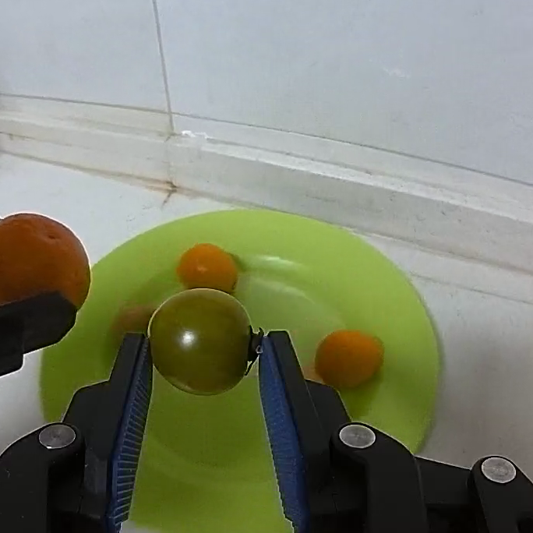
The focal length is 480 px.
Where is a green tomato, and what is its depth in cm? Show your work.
Location: (199, 333)
Opposite edges: (199, 288), (199, 394)
Size in the image = 394 - 288 = 106 px
Physical size: about 2.7 cm
Depth = focal length * physical size / size in the image = 480 * 2.7 / 106 = 12.2 cm
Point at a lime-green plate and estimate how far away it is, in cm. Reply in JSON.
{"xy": [312, 280], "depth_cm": 29.1}
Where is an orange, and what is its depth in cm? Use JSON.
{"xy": [26, 255], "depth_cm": 14.4}
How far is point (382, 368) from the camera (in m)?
0.234
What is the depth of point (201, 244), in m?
0.293
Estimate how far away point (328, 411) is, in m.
0.087
